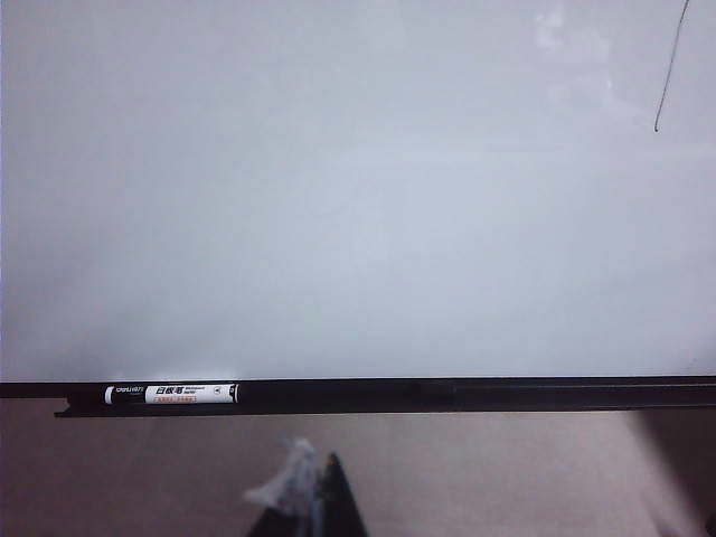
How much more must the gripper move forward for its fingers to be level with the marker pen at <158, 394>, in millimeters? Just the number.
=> 250
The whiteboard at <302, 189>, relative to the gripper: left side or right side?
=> left
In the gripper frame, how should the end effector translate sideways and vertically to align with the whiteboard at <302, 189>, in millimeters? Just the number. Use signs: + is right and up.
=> -42, -52
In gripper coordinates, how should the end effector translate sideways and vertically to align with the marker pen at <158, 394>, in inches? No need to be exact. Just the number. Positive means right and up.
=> -6, -8
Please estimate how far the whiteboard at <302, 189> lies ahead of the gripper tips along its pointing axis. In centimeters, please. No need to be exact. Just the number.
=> 30
